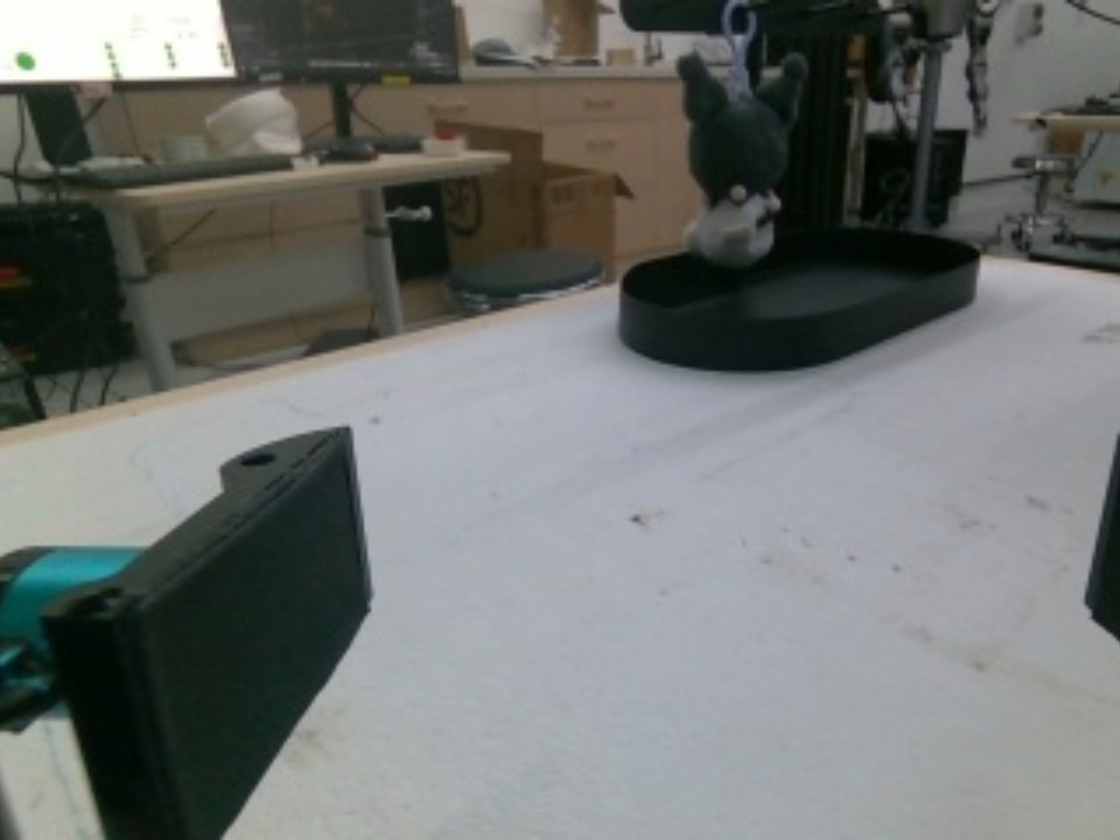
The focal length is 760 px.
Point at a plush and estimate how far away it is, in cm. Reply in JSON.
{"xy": [740, 117], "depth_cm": 45.8}
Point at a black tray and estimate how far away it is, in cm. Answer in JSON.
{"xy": [694, 327], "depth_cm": 40.1}
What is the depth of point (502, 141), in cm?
220.5
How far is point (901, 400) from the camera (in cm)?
36.8
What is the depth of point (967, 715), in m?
0.186
